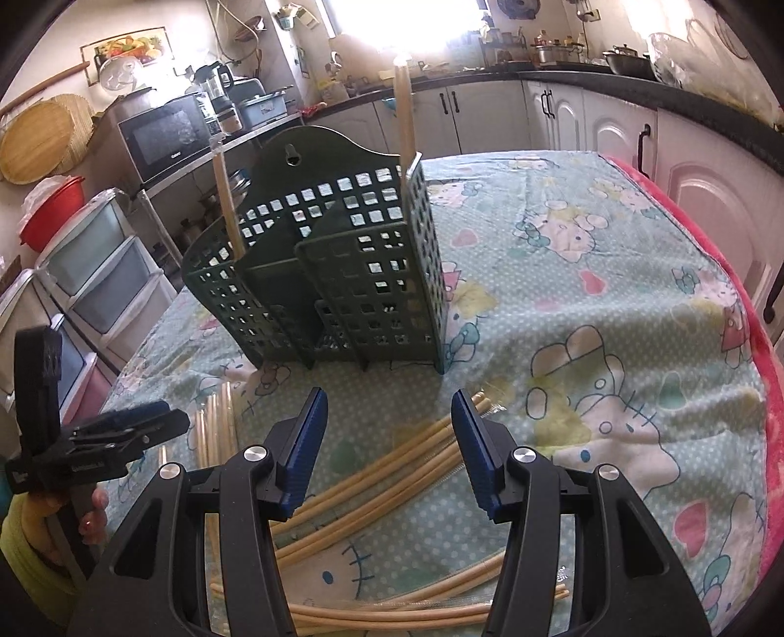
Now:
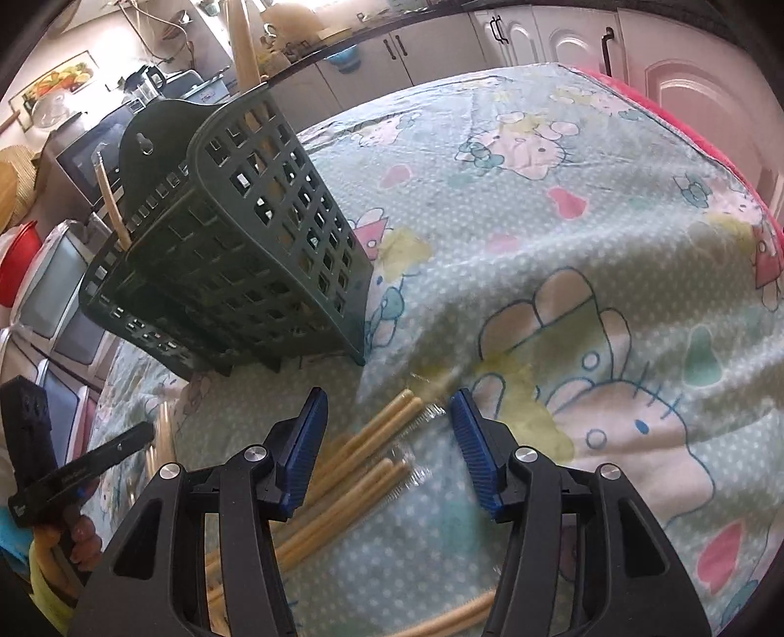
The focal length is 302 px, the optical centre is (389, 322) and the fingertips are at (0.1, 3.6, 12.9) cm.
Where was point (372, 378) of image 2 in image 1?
[456, 382]
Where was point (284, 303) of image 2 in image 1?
[410, 316]
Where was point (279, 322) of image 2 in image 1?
[393, 329]
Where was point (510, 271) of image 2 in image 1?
[553, 323]
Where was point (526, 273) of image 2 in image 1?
[563, 326]
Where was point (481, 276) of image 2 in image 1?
[534, 324]
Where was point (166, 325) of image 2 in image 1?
[280, 312]
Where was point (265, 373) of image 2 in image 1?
[354, 370]
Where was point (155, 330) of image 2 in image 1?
[259, 315]
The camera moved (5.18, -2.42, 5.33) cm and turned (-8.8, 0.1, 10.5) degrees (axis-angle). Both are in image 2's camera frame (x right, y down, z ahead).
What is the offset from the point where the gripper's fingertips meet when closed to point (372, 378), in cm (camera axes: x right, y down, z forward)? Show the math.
In image 1: (456, 382)
Lens distortion: small
Without the rotation = (456, 382) rotated by (8.8, -0.1, -10.5) degrees = (460, 322)
Parallax in x = 460 - 372 = 88 px
Pixels from centre = 460 - 389 = 71 px
Depth = (focal length · move right - pixels from centre · move ahead) / parallax = (302 · 5.18 - 71 · 5.33) / 88 = (1564.36 - 378.43) / 88 = 1185.93 / 88 = 13.5 cm
Right of the camera = (x - centre x) · depth / focal length = (372 - 389) · 13.5 / 302 = -0.8 cm
Down from the camera = (y - centre y) · depth / focal length = (378 - 322) · 13.5 / 302 = 2.5 cm
Offset = (right, down, depth) - fingertips = (-0.8, 2.5, 13.5) - (0.1, 3.6, 12.9) = (-0.9, -1.1, 0.6) cm
Between the fingers? maybe
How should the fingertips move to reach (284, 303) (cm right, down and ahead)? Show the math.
In image 1: (410, 316)
Lens distortion: small
Without the rotation = (410, 316) rotated by (8.8, -0.1, -10.5) degrees = (404, 266)
Parallax in x = 404 - 284 = 120 px
Pixels from centre = 404 - 389 = 15 px
Depth = (focal length · move right - pixels from centre · move ahead) / parallax = (302 · 5.18 - 15 · 5.33) / 120 = (1564.36 - 79.95) / 120 = 1484.41 / 120 = 12.4 cm
Right of the camera ≈ -4.5 cm
Down from the camera ≈ -0.8 cm
Offset = (right, down, depth) - fingertips = (-4.5, -0.8, 12.4) - (0.1, 3.6, 12.9) = (-4.6, -4.4, -0.5) cm
Between the fingers? no
